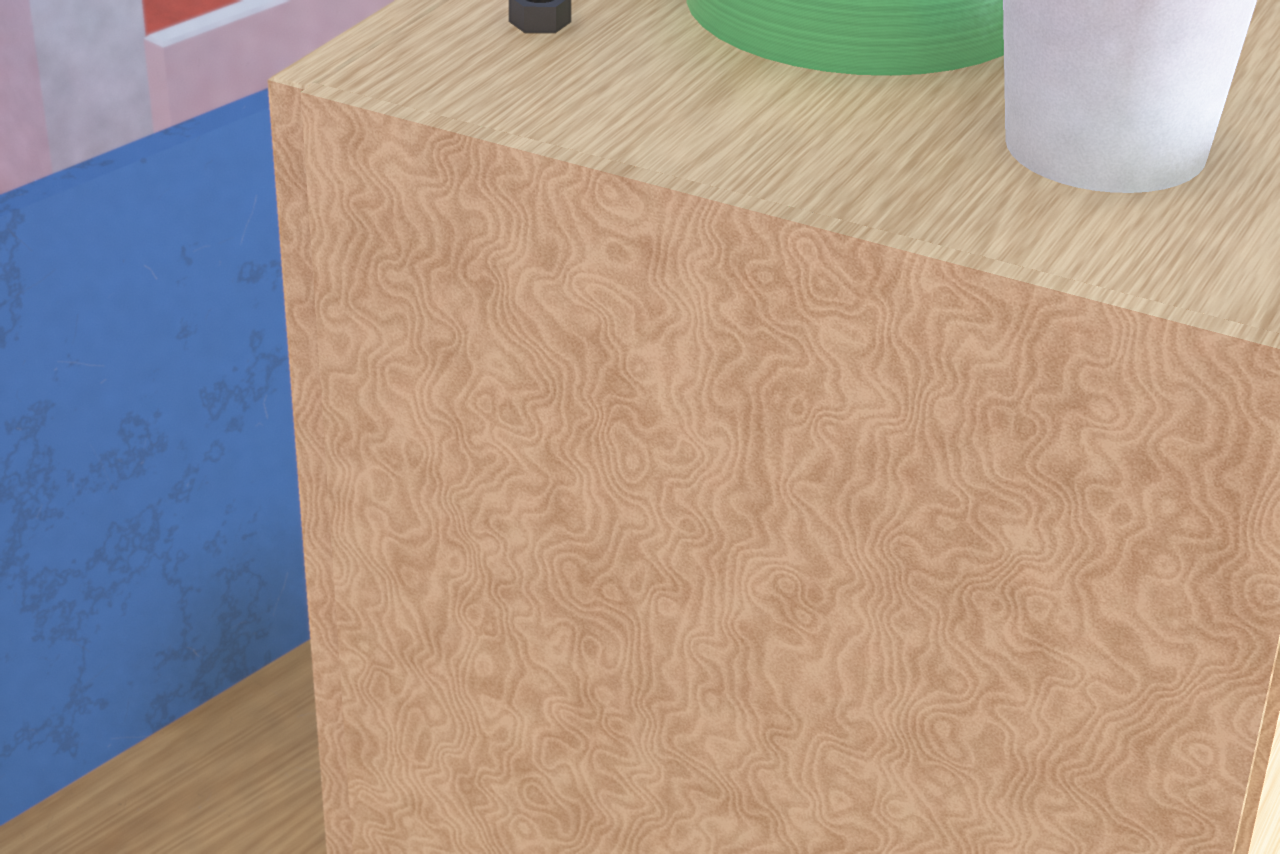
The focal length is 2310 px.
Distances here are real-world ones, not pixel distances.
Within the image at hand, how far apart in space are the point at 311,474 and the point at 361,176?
0.382 ft

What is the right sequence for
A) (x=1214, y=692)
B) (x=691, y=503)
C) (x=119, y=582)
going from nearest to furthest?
(x=1214, y=692) → (x=691, y=503) → (x=119, y=582)

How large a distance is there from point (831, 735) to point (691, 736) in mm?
48

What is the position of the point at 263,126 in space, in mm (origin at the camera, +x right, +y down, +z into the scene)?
(-205, -164, 1259)

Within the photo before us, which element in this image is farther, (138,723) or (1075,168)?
(138,723)

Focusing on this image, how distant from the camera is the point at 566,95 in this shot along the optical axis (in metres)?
0.64

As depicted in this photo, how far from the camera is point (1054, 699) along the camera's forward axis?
614mm

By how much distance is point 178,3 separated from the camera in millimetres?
3889

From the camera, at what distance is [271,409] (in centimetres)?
135.0

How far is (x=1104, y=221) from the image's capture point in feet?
1.92

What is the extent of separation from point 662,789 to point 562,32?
230mm

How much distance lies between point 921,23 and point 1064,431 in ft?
0.46

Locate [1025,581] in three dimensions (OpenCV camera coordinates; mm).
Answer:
(100, 40, 600)

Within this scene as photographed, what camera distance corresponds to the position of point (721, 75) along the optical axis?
0.65 meters

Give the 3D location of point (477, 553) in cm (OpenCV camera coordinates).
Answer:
(-4.9, 3.8, 69.3)

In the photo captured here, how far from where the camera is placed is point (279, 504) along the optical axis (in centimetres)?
138.8

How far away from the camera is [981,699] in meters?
0.63

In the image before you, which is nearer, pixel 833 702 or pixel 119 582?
pixel 833 702

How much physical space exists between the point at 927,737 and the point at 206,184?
2.335 ft

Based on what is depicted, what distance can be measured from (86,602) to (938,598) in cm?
78.6

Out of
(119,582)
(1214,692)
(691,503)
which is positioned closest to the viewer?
(1214,692)

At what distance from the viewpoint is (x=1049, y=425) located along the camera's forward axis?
0.57m

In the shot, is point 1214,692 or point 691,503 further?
point 691,503
